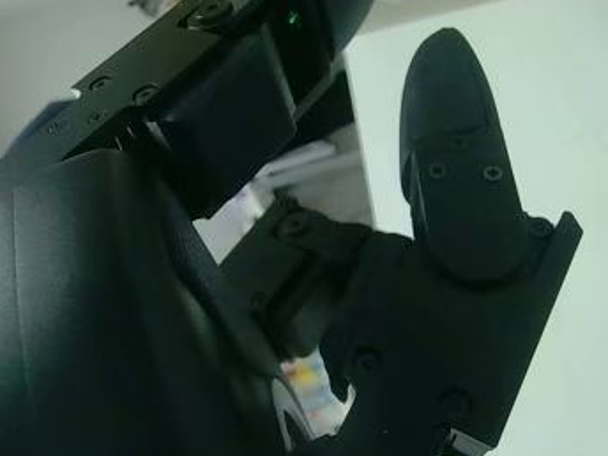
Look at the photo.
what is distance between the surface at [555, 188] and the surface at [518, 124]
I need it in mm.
43
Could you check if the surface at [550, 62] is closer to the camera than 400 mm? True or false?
True
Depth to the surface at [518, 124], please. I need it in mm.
307
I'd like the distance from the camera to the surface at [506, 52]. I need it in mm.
302
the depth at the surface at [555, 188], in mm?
291
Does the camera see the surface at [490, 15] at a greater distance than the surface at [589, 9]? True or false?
True
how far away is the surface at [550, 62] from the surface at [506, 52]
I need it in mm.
36
